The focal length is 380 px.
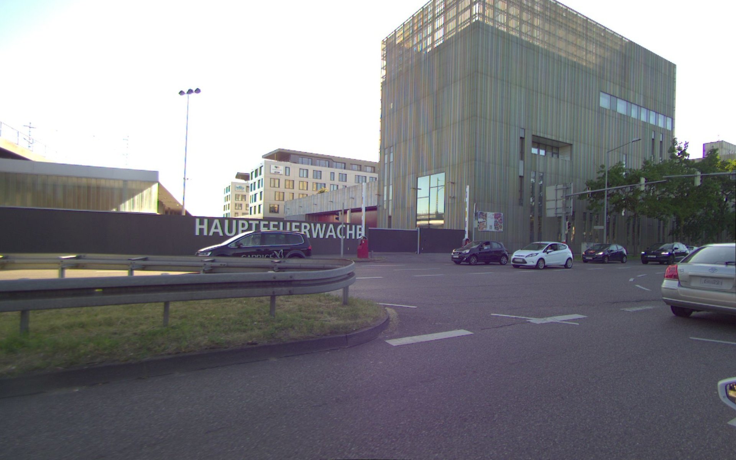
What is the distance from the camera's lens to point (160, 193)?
3320 centimetres

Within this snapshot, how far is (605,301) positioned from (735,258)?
108 inches

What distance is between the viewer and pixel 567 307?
7.61m

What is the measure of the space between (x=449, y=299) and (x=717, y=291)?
443 cm

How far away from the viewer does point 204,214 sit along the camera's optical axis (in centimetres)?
2417

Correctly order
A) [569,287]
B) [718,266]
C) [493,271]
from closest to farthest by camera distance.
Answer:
[718,266] < [569,287] < [493,271]

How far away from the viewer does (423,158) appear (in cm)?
4251

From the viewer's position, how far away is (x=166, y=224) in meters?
23.1

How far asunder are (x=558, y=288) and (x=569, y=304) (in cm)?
296

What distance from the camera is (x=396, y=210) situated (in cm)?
4704

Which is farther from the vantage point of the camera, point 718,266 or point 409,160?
point 409,160

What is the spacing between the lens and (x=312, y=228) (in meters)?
27.9

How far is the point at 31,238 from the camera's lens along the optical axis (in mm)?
19953

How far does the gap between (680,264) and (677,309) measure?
155 cm

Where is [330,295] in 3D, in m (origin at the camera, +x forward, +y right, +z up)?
(7.05, -0.75, -1.12)

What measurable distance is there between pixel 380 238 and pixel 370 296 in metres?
23.3

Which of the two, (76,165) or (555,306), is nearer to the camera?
(555,306)

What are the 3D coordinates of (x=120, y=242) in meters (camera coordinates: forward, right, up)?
(21.95, -14.55, -0.55)

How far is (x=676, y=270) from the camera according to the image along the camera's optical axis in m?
6.45

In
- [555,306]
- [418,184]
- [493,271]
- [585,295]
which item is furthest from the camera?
[418,184]

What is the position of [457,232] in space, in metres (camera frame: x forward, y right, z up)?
(35.76, 8.19, 0.00)

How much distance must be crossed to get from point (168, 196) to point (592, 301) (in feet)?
125
